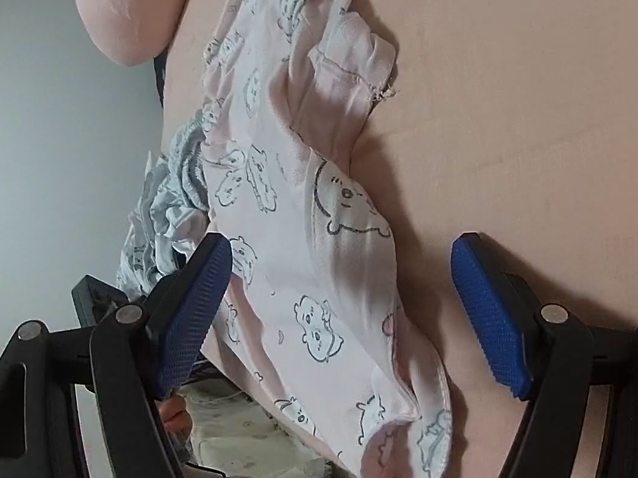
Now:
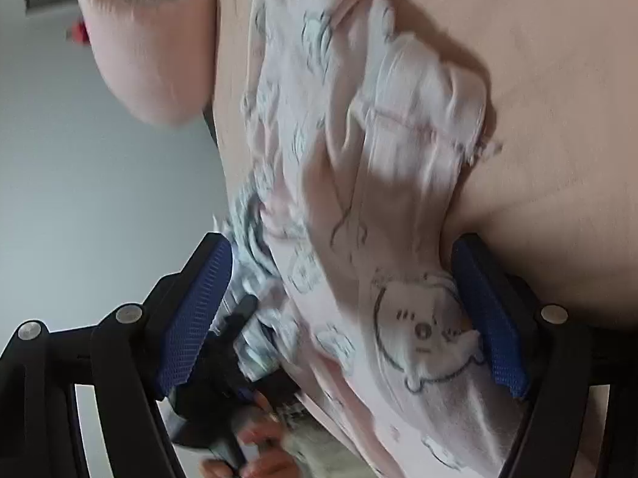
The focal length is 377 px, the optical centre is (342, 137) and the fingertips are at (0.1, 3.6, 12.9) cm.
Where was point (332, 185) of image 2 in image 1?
[286, 102]
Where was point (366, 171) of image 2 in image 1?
[311, 97]
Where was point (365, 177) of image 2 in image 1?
[308, 101]
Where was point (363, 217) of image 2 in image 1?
[301, 131]
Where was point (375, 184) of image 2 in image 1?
[314, 108]
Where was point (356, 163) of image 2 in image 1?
[304, 91]
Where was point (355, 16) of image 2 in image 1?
out of view
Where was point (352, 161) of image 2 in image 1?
[302, 89]
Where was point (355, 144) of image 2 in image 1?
[306, 78]
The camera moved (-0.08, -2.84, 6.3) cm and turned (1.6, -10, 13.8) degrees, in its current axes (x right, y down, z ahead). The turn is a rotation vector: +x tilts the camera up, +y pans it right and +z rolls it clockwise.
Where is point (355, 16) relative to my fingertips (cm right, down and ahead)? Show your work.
Match in image 1: out of view, so can't triangulate
Depth ≈ 12.5 cm
Right of the camera ≈ 0.4 cm
Down from the camera ≈ -4.2 cm
Offset = (right, down, depth) − fingertips = (0.4, -4.2, 12.5) − (0.1, 3.6, 12.9) = (0.3, -7.8, -0.4) cm
If I closed now, would that point be between the fingertips? no
